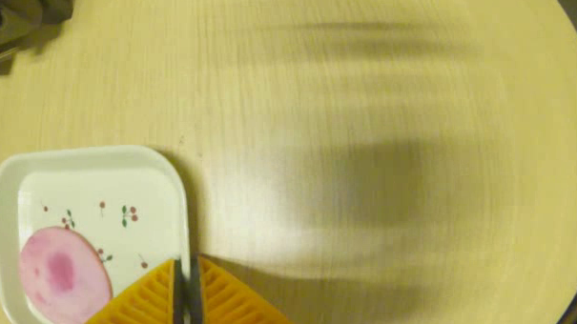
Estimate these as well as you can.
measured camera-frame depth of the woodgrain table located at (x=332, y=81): 14.9cm
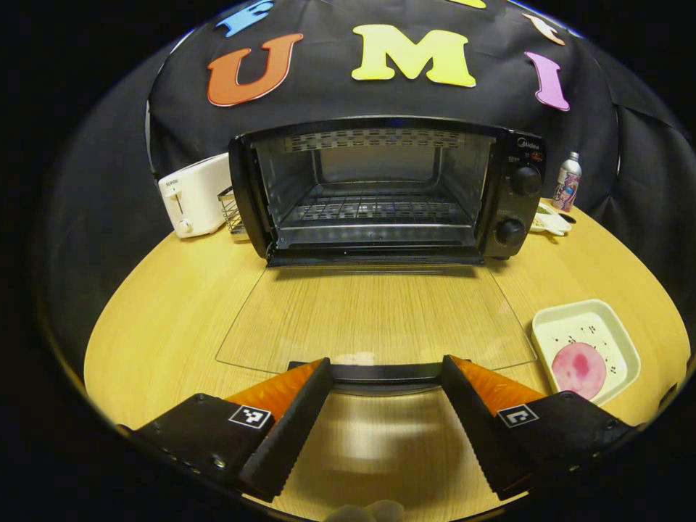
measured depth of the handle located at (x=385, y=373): 14.8cm
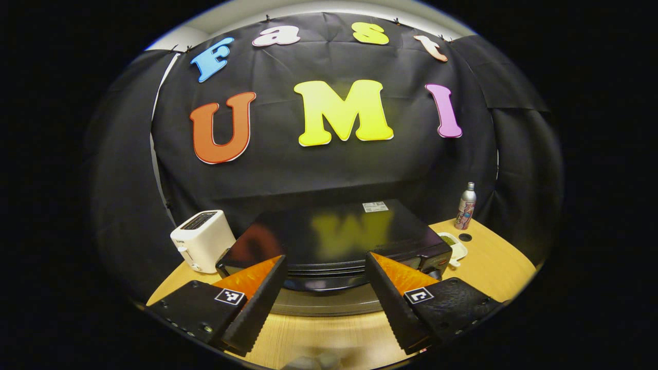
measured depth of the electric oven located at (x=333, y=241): 21.0cm
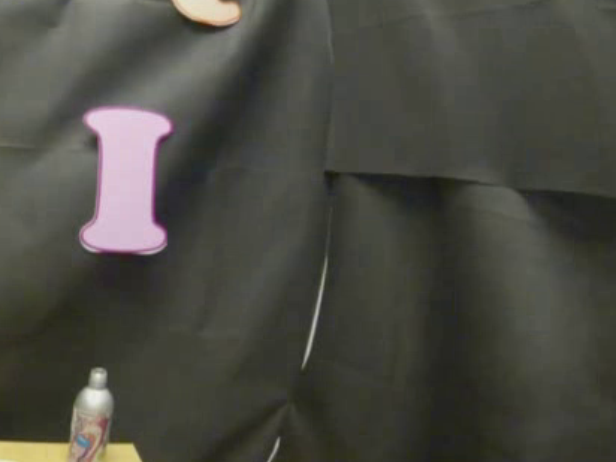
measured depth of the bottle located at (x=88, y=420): 58.3cm
